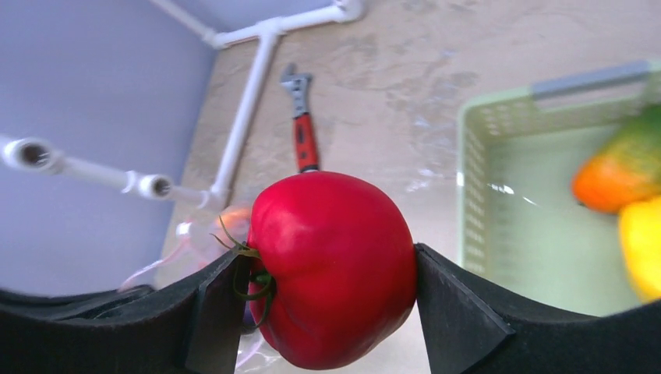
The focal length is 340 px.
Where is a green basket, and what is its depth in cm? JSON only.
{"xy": [540, 245], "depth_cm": 33.8}
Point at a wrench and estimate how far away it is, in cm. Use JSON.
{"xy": [295, 82], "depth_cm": 59.6}
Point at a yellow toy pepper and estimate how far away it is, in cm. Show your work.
Location: (639, 224)
Edges: (639, 202), (639, 297)
Size in the image = 297 - 202 = 95 px
Physical size ~ 7.5 cm
Depth = focal length * physical size / size in the image = 340 * 7.5 / 95 = 26.8 cm
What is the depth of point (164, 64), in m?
0.72
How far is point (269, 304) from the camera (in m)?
0.12
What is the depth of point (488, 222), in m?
0.37
